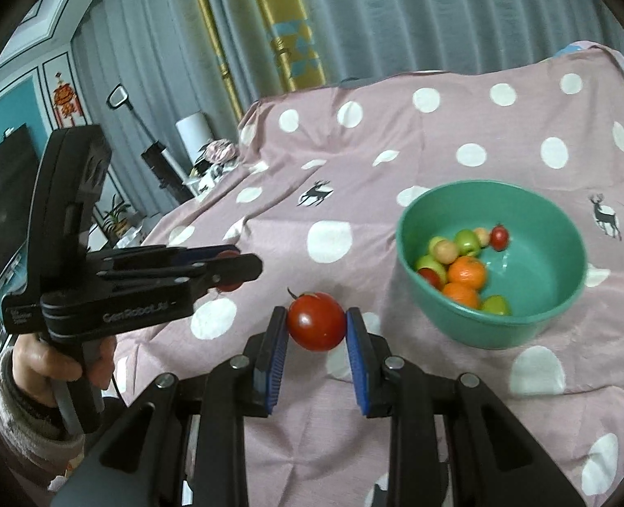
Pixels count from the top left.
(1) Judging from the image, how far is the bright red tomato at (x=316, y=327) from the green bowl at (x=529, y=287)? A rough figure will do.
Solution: Around 0.26 m.
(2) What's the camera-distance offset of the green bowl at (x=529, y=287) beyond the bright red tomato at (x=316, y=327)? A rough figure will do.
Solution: Roughly 0.10 m.
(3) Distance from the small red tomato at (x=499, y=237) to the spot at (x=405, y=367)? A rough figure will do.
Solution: roughly 0.27 m
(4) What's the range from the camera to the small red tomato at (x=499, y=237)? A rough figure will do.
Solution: Close to 0.25 m.
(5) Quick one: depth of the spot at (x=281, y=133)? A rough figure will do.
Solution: Looks like 0.69 m.
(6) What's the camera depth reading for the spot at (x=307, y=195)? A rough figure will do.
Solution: I'd estimate 0.51 m.
